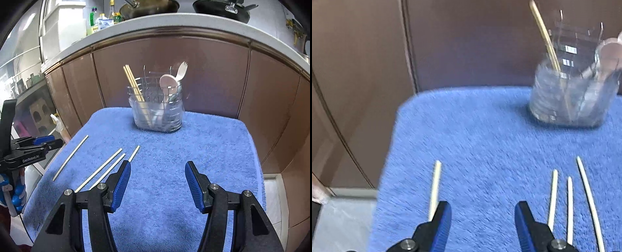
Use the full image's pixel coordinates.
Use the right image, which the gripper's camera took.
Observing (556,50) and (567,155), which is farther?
(556,50)

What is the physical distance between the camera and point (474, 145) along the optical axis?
28.2 cm

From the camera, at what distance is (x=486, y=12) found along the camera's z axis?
0.307 meters

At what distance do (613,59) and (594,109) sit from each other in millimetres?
88

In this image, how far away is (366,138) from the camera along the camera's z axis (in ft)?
1.624

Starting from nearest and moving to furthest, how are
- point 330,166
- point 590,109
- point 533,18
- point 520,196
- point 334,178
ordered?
1. point 520,196
2. point 590,109
3. point 533,18
4. point 330,166
5. point 334,178

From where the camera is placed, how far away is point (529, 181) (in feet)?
0.755

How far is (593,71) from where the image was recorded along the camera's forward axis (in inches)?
9.95

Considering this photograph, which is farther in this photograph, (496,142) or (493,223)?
(496,142)

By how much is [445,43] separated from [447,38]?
0.46 inches

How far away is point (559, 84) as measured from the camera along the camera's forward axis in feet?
0.844

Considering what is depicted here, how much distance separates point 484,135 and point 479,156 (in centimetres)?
4.2

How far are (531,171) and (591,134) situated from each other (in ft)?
0.464

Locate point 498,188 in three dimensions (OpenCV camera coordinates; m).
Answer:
(0.037, 0.073, 0.227)

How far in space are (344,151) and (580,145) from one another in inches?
23.84

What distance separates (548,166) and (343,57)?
43.0 centimetres

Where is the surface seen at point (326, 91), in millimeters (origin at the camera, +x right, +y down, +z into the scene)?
(-338, -94, 393)

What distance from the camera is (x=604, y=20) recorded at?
11.36 inches

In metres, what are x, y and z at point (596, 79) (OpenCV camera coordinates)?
(0.190, -0.077, 0.249)

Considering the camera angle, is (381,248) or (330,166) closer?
(381,248)

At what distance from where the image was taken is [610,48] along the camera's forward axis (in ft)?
0.720

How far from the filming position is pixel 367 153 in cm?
53.4

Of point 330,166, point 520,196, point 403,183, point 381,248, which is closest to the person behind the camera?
point 381,248
